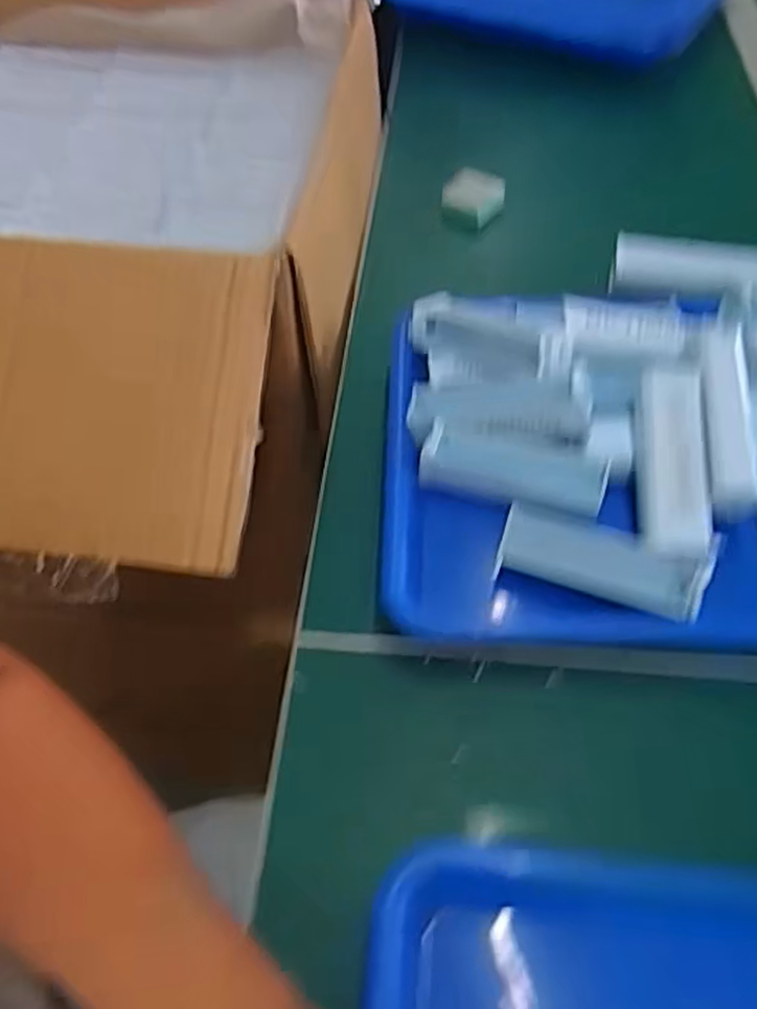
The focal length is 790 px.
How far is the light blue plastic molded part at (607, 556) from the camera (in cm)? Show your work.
Edges: (499, 545), (710, 581)
True size ≈ 10.8 cm
Size in the image = sqrt((710 - 499)^2 + (581 - 545)^2) = 214 px
Distance = focal length * true size / size in the image = 790 * 10.8 / 214 = 39.9 cm
